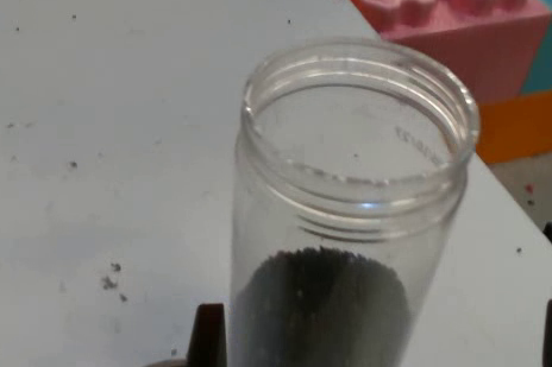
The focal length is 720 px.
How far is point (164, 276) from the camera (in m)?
0.377
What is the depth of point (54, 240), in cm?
39.1
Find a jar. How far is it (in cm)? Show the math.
Position in the image: (359, 130)
Endpoints: (235, 192), (435, 266)
Apparent size = sqrt((435 - 235)^2 + (266 - 192)^2) = 213 px
True size ≈ 6.3 cm
Distance = focal length * true size / apparent size = 720 * 6.3 / 213 = 21.3 cm
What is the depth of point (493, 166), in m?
1.263
